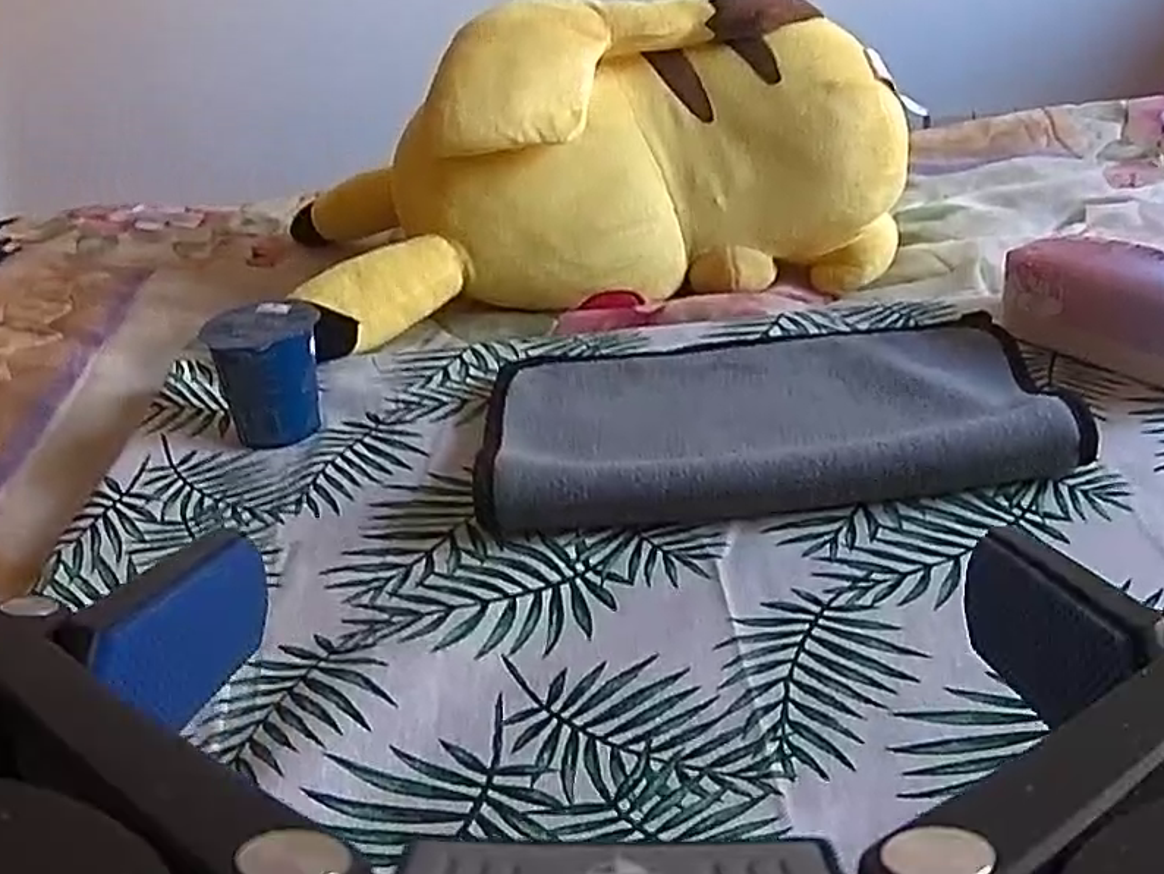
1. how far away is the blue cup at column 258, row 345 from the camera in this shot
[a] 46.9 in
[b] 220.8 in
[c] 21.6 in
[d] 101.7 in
[c] 21.6 in
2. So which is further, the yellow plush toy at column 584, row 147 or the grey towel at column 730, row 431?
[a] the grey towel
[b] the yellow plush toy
[b] the yellow plush toy
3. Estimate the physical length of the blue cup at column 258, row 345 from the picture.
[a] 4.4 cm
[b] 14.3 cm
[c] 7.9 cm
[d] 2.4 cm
[c] 7.9 cm
